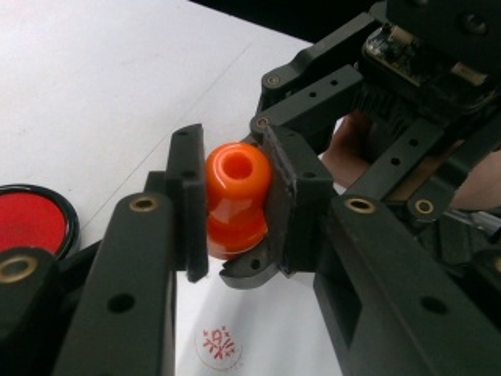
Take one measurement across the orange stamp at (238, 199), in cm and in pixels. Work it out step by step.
Actual size ≈ 3.5 cm
Edge pixels: (238, 141), (238, 254)
Size in pixels = 254 − 141 = 113 px
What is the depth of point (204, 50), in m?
0.37
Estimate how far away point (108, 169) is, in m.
0.23
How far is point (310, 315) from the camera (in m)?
0.19
